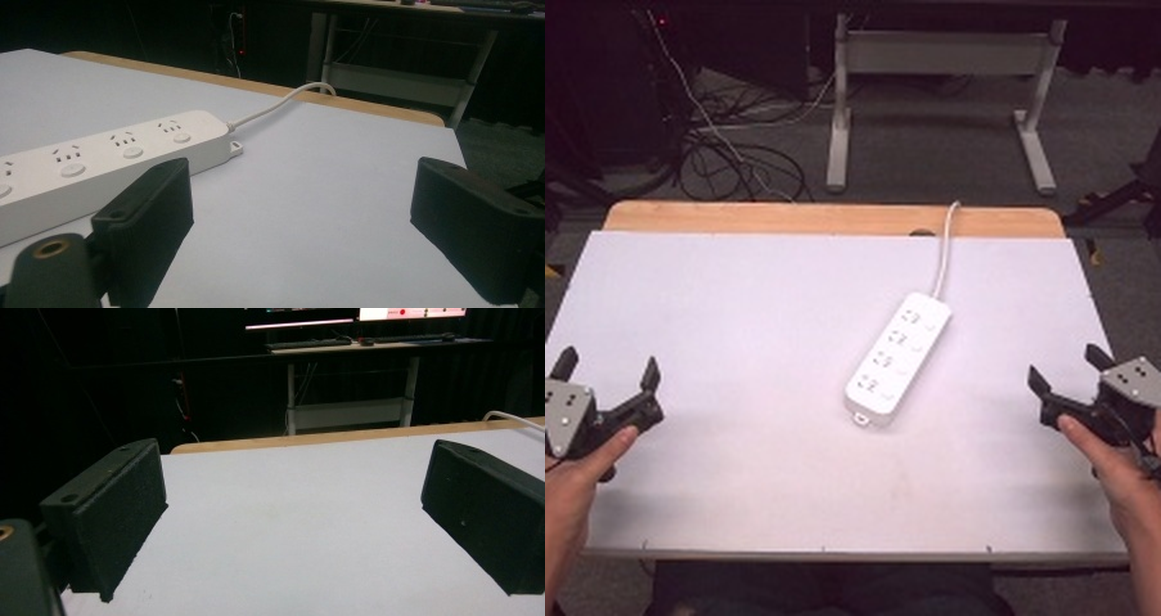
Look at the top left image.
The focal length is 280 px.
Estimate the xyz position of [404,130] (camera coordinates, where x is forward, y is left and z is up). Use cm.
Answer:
(36.2, -17.1, 3.1)

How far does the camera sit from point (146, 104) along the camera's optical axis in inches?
15.08

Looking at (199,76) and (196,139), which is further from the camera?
(199,76)

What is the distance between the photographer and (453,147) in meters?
0.328

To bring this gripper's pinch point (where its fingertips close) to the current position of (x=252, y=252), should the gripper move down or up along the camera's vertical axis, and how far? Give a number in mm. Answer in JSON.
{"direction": "down", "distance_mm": 61}

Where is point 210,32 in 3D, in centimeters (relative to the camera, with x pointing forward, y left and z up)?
(161.7, 36.0, 70.4)

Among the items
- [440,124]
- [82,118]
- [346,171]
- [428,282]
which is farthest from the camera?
[440,124]

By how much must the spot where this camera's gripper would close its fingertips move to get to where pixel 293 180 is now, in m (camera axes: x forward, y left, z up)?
(0.147, -0.011, -0.018)

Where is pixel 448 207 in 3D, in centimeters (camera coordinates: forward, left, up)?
(8.0, -5.1, -1.5)

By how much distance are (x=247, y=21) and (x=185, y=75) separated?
5.723ft

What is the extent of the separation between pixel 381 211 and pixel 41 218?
0.827 ft

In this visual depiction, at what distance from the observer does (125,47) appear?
4.786 feet

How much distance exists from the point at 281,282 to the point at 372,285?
0.188 ft

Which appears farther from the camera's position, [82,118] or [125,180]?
[82,118]

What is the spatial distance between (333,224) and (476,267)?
0.484 feet

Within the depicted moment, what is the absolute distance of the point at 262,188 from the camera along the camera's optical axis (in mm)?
248

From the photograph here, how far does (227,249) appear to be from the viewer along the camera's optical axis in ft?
0.625

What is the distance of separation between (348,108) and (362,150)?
163mm

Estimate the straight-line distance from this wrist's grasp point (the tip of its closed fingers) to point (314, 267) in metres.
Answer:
0.100

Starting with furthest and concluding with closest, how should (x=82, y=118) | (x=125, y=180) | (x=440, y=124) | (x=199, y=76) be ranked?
(x=199, y=76) → (x=440, y=124) → (x=82, y=118) → (x=125, y=180)

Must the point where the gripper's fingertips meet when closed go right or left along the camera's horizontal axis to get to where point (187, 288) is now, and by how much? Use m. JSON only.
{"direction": "left", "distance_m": 0.059}

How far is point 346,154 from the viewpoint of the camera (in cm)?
30.4

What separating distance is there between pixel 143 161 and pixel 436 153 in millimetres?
305

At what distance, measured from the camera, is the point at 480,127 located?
6.170ft

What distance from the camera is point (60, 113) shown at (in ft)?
1.133

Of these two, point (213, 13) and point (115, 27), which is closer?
point (115, 27)

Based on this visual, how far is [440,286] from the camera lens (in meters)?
0.176
